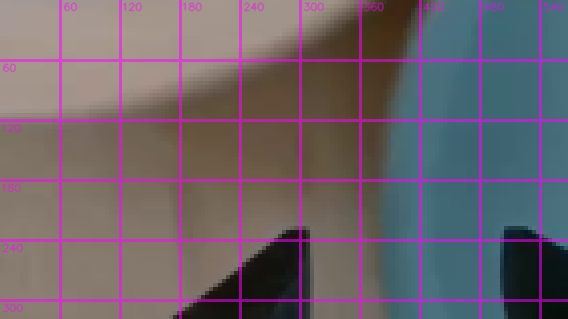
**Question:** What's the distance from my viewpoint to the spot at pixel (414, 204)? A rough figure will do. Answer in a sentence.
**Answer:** The spot at pixel (414, 204) has a depth from the camera of 12 centimeters.

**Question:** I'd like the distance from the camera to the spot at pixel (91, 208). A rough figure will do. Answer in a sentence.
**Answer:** From the lens, the spot at pixel (91, 208) is about 12 centimeters away.

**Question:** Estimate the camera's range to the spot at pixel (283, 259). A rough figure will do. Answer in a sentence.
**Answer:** In this image, the depth of the spot at pixel (283, 259) is roughly 9 centimeters.

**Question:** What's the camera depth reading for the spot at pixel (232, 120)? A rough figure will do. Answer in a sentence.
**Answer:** The estimated depth of the spot at pixel (232, 120) from the camera is 12 centimeters.

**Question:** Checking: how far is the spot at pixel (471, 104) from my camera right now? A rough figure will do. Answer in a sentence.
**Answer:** The spot at pixel (471, 104) sits 11 centimeters from the camera.

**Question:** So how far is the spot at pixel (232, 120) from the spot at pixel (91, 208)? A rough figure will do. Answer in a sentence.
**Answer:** The spot at pixel (232, 120) and the spot at pixel (91, 208) are 3 centimeters apart.

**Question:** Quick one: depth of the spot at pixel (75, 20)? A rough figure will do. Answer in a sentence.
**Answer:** The z-distance from the camera to the spot at pixel (75, 20) is 11 centimeters.

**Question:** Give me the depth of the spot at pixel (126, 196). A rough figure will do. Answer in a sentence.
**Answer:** The spot at pixel (126, 196) is at a depth of 12 centimeters.

